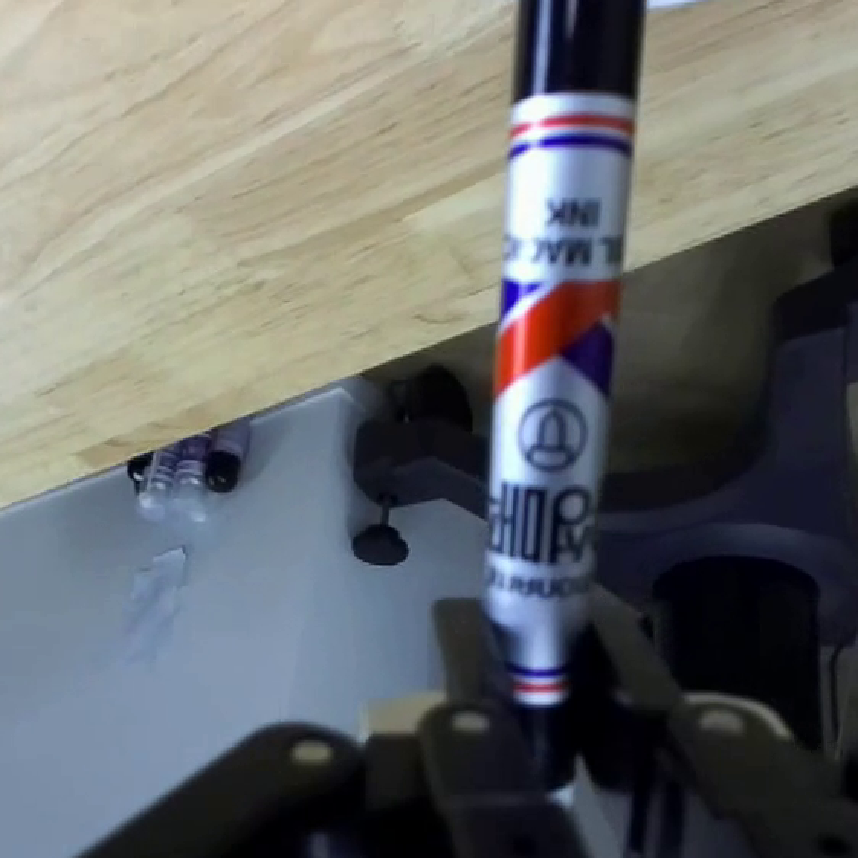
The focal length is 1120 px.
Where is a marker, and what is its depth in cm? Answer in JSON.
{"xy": [577, 63], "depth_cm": 13.1}
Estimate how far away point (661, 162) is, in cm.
39.6
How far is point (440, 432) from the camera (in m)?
1.535
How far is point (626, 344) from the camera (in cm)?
157.3
